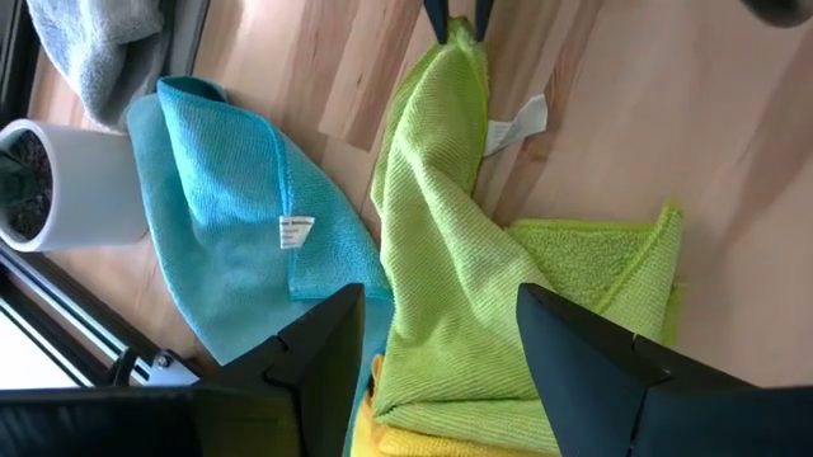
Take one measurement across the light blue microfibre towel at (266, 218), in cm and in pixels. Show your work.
Real size ~ 12.6 cm
Edges: (168, 285), (328, 178)
Apparent size = sqrt((328 - 168)**2 + (285 - 178)**2) = 192 px
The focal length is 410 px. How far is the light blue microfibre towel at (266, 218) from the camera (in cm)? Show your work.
Distance = focal length * real size / apparent size = 410 * 12.6 / 192 = 26.9 cm
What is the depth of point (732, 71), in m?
0.186
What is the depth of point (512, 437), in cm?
19.5
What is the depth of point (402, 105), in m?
0.242
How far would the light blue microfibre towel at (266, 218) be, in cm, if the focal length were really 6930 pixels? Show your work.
Distance = focal length * real size / apparent size = 6930 * 12.6 / 192 = 454.8 cm
